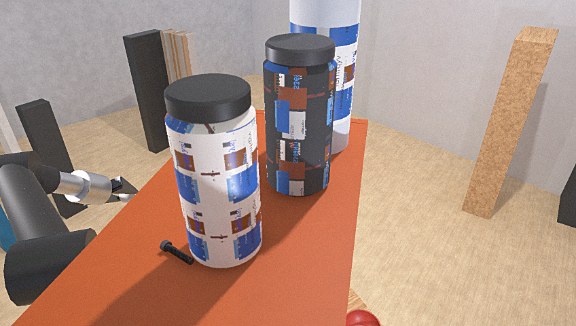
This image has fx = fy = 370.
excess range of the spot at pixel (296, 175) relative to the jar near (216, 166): 4.6 inches.
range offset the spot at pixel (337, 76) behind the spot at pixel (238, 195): 5.5 inches.
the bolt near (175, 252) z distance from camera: 12.3 inches.
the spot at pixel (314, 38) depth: 13.2 inches.
